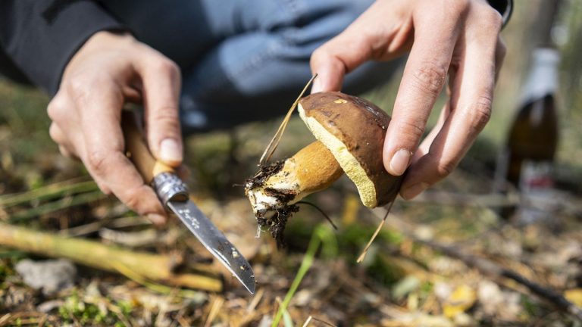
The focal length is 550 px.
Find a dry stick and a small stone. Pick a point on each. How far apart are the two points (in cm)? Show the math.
Dry stick: at (282, 128), depth ≈ 31.0 cm
Small stone: at (47, 275), depth ≈ 34.1 cm
Offset in the image plane ≈ 17.2 cm
Depth offset = 34.1 - 31.0 = 3.1 cm
Straight-line distance = sqrt(offset in the image plane^2 + depth offset^2) = sqrt(17.2^2 + 3.1^2) = 17.5 cm
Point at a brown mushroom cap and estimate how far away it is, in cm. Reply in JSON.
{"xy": [353, 141], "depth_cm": 26.6}
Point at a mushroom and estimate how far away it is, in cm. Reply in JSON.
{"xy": [326, 160], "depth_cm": 29.2}
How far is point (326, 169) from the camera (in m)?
0.293
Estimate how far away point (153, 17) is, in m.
0.473
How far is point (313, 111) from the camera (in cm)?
27.7
